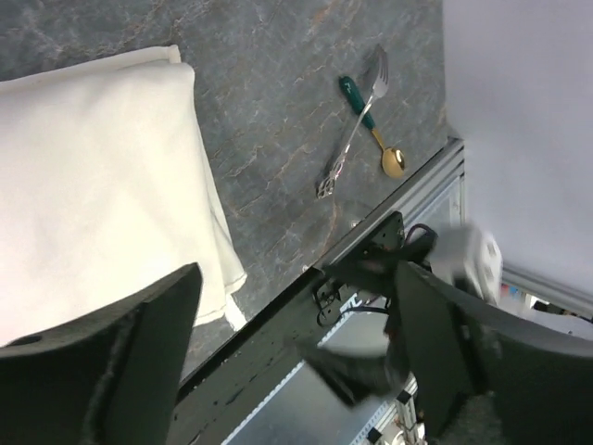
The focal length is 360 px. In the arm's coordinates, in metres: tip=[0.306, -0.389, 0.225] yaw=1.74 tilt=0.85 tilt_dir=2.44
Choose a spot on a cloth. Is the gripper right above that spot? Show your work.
Cloth: pixel (109, 203)
Spot straight below the gripper: (136, 180)
Offset right in the image ~ -0.021 m
Offset up in the image ~ -0.017 m
Image right, in the arm's axes = (cos(yaw), sin(yaw)) = (cos(1.74), sin(1.74)) = (-0.168, 0.986)
Image up, in the arm's axes = (-sin(yaw), cos(yaw)) = (-0.986, -0.168)
Move = offset right * image right + offset up * image up = -0.021 * (-0.168, 0.986) + (-0.017) * (-0.986, -0.168) = (0.020, -0.018) m
Target = tip + move = (0.306, -0.389) + (0.020, -0.018) = (0.326, -0.407) m
Distance to move = sqrt(0.020**2 + (-0.018)**2) = 0.027 m
Lined up (within 0.02 m)? 0.027 >= 0.02, so no
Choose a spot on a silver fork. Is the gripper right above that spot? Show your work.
Silver fork: pixel (380, 69)
Spot straight below the gripper: (136, 180)
Offset right in the image ~ 0.305 m
Offset up in the image ~ 0.087 m
Image right, in the arm's axes = (cos(yaw), sin(yaw)) = (cos(1.74), sin(1.74)) = (-0.168, 0.986)
Image up, in the arm's axes = (-sin(yaw), cos(yaw)) = (-0.986, -0.168)
Move = offset right * image right + offset up * image up = 0.305 * (-0.168, 0.986) + 0.087 * (-0.986, -0.168) = (-0.137, 0.286) m
Target = tip + move = (0.306, -0.389) + (-0.137, 0.286) = (0.169, -0.103) m
Distance to move = sqrt((-0.137)**2 + 0.286**2) = 0.317 m
Lined up (within 0.02 m)? 0.317 >= 0.02, so no
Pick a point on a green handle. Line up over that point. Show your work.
Green handle: pixel (348, 87)
Spot straight below the gripper: (136, 180)
Offset right in the image ~ 0.251 m
Offset up in the image ~ 0.067 m
Image right, in the arm's axes = (cos(yaw), sin(yaw)) = (cos(1.74), sin(1.74)) = (-0.168, 0.986)
Image up, in the arm's axes = (-sin(yaw), cos(yaw)) = (-0.986, -0.168)
Move = offset right * image right + offset up * image up = 0.251 * (-0.168, 0.986) + 0.067 * (-0.986, -0.168) = (-0.108, 0.236) m
Target = tip + move = (0.306, -0.389) + (-0.108, 0.236) = (0.198, -0.153) m
Distance to move = sqrt((-0.108)**2 + 0.236**2) = 0.260 m
Lined up before moving (within 0.02 m)? 0.260 >= 0.02, so no
